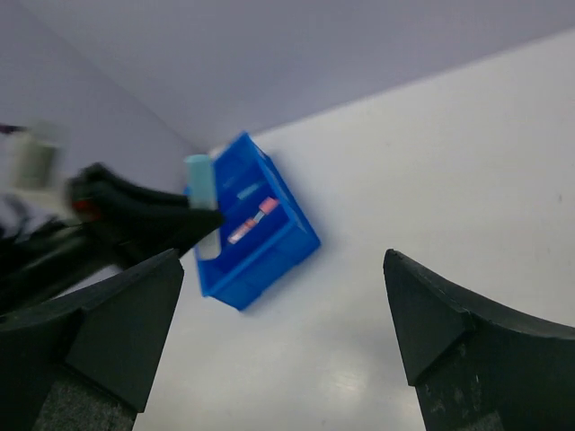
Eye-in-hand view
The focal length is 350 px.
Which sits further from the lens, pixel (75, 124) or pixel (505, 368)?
Comparing pixel (75, 124) and pixel (505, 368), the more distant object is pixel (75, 124).
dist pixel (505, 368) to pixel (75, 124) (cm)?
The distance of pixel (505, 368) from pixel (75, 124) is about 95.2 centimetres.
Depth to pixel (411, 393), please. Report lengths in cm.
Looking through the camera, pixel (411, 393) is about 38.5 centimetres away.
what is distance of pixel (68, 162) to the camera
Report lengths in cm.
Pixel (68, 162) appears at a camera distance of 78.6 centimetres.
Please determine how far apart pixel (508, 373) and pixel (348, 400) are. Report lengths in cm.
The direct distance between pixel (508, 373) and pixel (348, 400) works out to 41.1 centimetres.
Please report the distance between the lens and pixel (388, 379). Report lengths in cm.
The distance from the camera to pixel (388, 379) comes out to 40.7 centimetres.
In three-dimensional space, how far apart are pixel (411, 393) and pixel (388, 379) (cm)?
Between pixel (411, 393) and pixel (388, 379), the distance is 3.0 centimetres.
